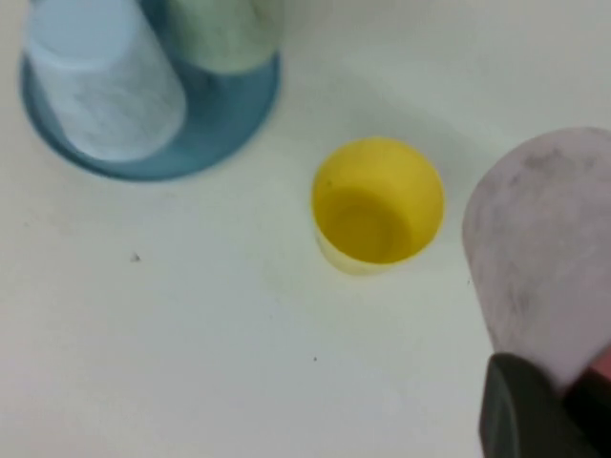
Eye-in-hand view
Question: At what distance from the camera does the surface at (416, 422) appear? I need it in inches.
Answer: 15.0

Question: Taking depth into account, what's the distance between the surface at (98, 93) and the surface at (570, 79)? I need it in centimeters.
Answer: 36.6

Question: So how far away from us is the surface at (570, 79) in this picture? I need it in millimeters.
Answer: 469

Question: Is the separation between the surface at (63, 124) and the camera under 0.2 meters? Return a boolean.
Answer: False

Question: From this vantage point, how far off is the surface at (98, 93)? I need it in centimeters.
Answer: 29.6

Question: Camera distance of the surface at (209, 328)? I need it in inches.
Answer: 15.4

